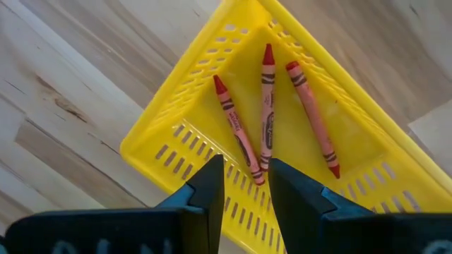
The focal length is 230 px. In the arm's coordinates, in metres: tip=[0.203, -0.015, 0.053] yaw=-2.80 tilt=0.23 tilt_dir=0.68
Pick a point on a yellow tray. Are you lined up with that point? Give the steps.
Yellow tray: at (176, 121)
Spot straight below the gripper: (263, 119)
Error right in the picture ≈ -0.062 m
Error up in the picture ≈ -0.004 m
Picture right, in the arm's axes = (cos(yaw), sin(yaw)) = (cos(-2.80), sin(-2.80)) = (-0.942, -0.335)
Picture up, in the arm's axes = (-sin(yaw), cos(yaw)) = (0.335, -0.942)
Move = error right · picture right + error up · picture up = -0.062 · (-0.942, -0.335) + (-0.004) · (0.335, -0.942) = (0.057, 0.025) m
Goal = tip + move = (0.203, -0.015) + (0.057, 0.025) = (0.260, 0.010) m
Distance to move = √(0.057² + 0.025²) = 0.062 m
Lined up (within 0.02 m)? 0.062 ≥ 0.02, so no
